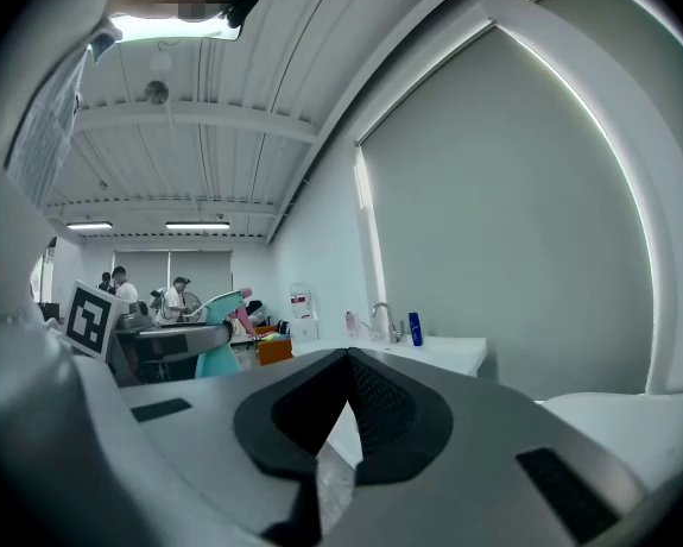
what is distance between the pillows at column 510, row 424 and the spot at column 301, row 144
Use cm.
I can't spot any pillows.

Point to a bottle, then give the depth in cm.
column 416, row 329, 90 centimetres

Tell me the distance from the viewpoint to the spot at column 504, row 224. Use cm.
It's 65 centimetres away.

